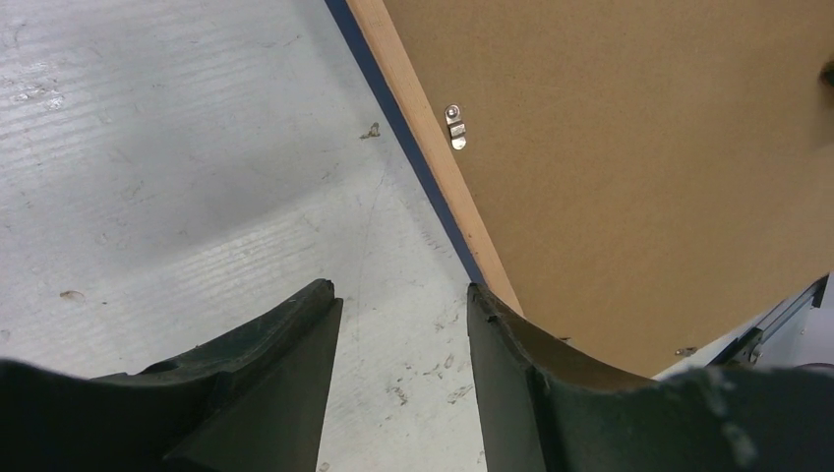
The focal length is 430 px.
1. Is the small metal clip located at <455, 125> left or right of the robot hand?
right
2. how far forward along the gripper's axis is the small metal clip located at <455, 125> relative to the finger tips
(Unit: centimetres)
10.5
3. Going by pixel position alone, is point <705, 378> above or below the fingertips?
below
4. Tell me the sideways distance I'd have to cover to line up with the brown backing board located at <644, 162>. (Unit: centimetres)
right: 16.3
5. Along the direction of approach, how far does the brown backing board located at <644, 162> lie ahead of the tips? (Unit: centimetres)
14.8
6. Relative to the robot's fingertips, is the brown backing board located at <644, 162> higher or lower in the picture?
higher
